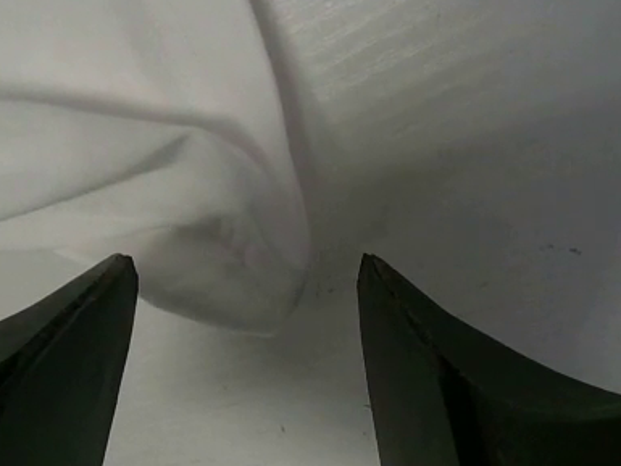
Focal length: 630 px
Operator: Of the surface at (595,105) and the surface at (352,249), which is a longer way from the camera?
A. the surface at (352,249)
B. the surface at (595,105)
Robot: A
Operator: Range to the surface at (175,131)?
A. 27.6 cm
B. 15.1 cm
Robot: B
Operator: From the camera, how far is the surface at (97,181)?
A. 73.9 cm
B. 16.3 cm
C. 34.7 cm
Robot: B
